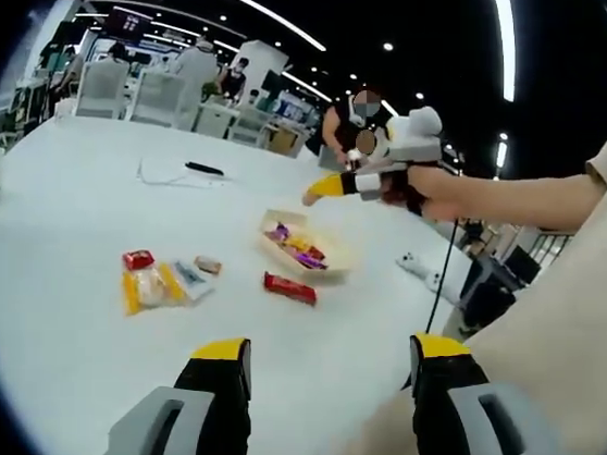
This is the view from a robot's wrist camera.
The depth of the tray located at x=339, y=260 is 486 mm.
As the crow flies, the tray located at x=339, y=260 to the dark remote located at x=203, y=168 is 444 mm.
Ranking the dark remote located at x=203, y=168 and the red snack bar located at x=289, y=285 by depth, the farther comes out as the dark remote.
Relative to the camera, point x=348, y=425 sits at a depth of 179 mm.
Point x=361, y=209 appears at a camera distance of 1051 mm.
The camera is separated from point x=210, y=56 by 1624 mm.
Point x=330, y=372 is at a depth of 242 mm.
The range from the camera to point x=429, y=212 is 286 mm.
